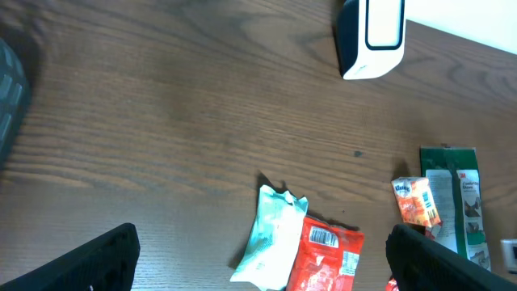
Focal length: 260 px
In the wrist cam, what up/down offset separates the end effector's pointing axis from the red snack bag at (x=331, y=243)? Down: 0.211m
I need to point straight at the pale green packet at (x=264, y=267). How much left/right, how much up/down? Right: 0.006m, then down: 0.216m
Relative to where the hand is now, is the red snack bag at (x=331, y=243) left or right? Right
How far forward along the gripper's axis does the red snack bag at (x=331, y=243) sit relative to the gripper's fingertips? 0.197m
